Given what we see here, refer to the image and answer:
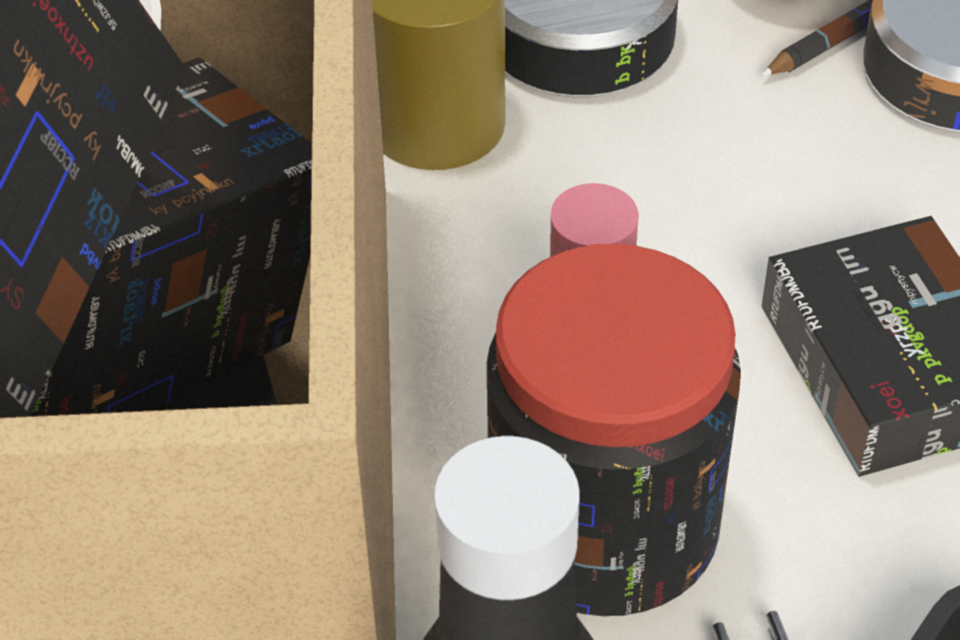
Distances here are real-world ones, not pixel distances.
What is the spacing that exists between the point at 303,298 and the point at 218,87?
12.8cm

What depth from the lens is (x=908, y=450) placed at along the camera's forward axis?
67.5cm

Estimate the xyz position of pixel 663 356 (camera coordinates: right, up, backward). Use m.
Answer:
(0.056, -0.011, -0.576)

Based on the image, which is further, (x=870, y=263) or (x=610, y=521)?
(x=870, y=263)

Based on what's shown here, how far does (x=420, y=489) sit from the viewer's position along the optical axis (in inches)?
26.70

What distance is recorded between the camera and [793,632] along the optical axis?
63.7 cm

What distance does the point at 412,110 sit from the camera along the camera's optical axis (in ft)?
2.503

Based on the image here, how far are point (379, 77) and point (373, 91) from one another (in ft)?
0.302

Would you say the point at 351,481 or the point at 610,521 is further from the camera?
the point at 610,521

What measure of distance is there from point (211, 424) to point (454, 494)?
0.062 m

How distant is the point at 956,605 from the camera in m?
0.598

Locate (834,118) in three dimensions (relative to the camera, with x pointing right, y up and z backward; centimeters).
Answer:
(15.1, 8.6, -80.4)

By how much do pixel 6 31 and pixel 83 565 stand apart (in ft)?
0.452

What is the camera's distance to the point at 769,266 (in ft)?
2.340

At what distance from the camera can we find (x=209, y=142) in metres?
0.605

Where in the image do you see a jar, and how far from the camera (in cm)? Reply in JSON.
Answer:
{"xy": [624, 411], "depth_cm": 56.2}

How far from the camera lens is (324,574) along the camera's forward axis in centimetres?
45.5

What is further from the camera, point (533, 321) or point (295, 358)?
point (295, 358)
